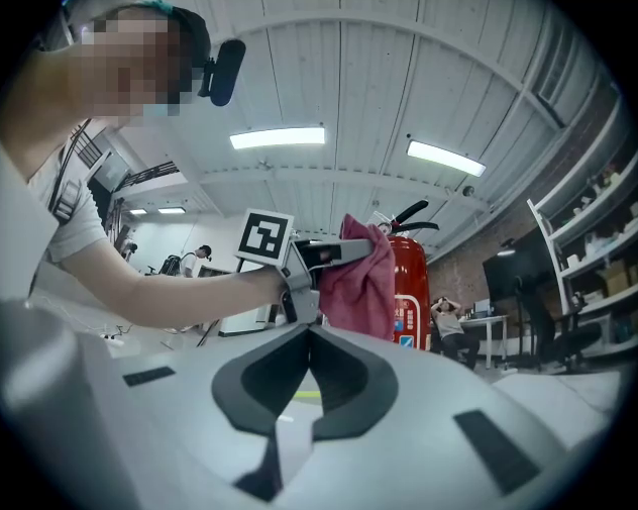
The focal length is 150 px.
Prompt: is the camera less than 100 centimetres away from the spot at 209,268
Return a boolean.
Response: False

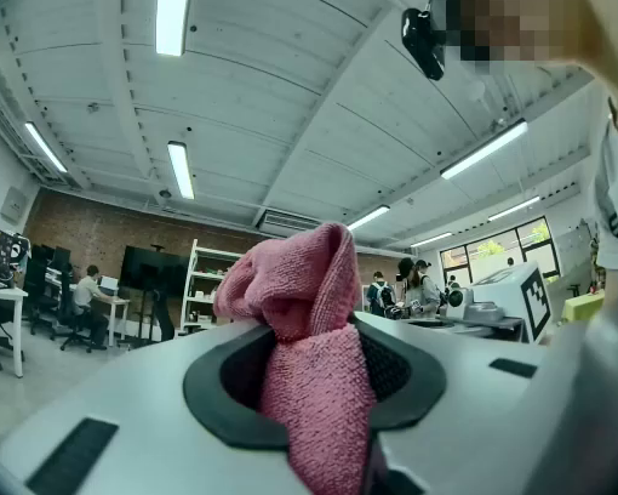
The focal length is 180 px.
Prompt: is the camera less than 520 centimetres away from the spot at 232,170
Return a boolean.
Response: True

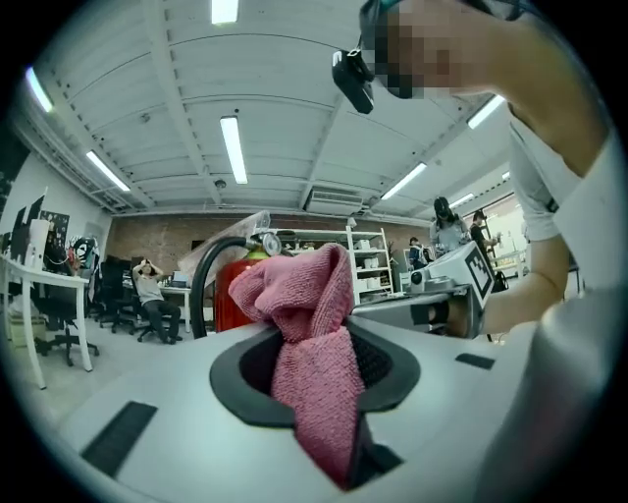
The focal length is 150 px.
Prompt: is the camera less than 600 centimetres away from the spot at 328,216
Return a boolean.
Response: True

